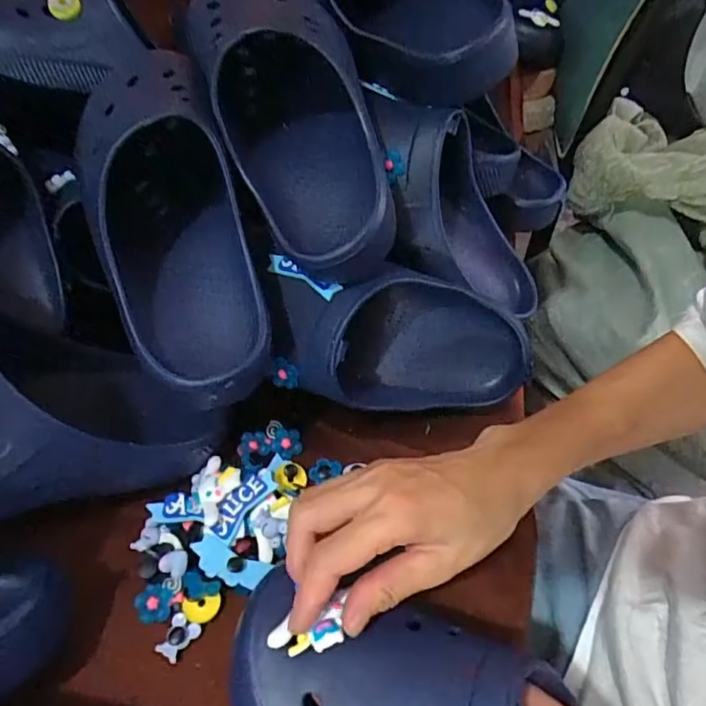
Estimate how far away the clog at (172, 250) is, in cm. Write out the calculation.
Edge pixels: (127, 61), (220, 407)
Physical span ~ 23.6 cm
Span in the image = sqrt((220 - 127)**2 + (407 - 61)**2) = 358 px
Focal length ~ 540 px
Depth = focal length * physical span / span in the image = 540 * 23.6 / 358 = 35.6 cm
